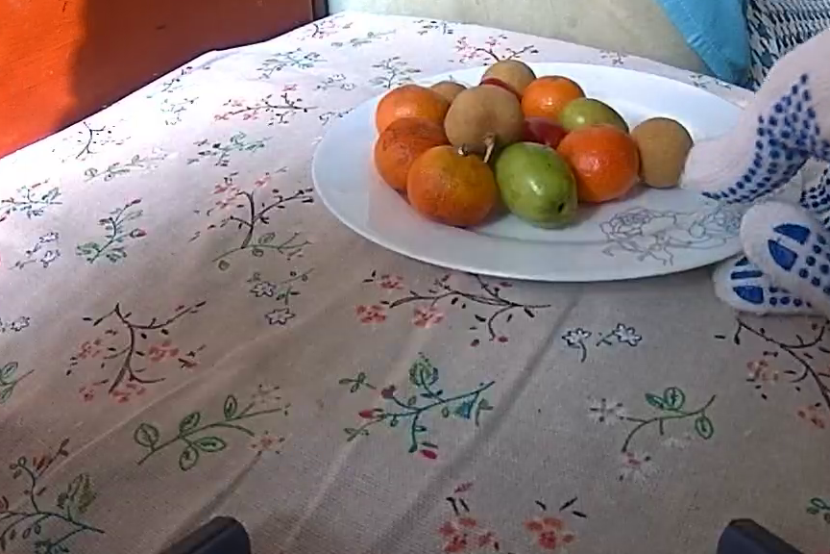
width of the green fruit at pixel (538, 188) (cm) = 2.8
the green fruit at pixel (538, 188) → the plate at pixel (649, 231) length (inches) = 1.8
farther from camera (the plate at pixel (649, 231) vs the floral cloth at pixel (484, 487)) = plate
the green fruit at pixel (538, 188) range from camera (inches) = 9.7
